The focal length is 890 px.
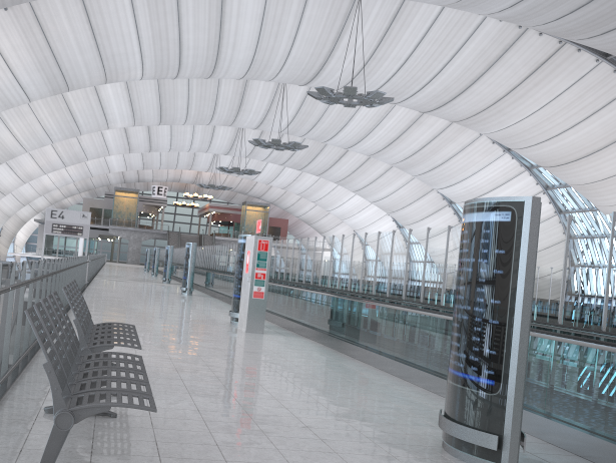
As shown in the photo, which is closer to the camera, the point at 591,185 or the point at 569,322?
the point at 569,322

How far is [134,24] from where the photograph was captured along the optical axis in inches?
1666

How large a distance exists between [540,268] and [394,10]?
3339 cm

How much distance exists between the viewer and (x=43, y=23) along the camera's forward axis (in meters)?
40.8

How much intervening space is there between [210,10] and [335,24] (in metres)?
6.14

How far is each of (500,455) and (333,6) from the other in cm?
3862

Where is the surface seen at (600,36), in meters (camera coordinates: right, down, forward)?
(11.20, -7.47, 34.90)

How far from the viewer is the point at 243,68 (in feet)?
158

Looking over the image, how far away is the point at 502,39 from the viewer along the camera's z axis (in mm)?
44311

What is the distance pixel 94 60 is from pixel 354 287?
28888 millimetres

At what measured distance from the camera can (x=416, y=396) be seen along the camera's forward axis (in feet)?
31.8

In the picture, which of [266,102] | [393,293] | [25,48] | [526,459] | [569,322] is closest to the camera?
[526,459]

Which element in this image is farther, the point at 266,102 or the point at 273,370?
the point at 266,102

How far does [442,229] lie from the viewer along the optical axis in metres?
15.0

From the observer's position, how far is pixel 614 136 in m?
48.6

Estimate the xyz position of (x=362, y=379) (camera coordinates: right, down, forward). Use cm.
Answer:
(65, 179, 1077)

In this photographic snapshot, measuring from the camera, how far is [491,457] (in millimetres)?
6078

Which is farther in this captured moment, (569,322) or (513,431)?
(569,322)

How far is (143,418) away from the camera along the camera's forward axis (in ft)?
21.9

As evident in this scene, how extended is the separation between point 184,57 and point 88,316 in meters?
38.1

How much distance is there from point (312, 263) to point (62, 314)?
18.0m

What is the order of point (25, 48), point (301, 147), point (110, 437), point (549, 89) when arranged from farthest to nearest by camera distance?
point (301, 147), point (549, 89), point (25, 48), point (110, 437)

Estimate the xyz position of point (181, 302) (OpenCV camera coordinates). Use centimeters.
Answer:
(-370, 207, 2583)
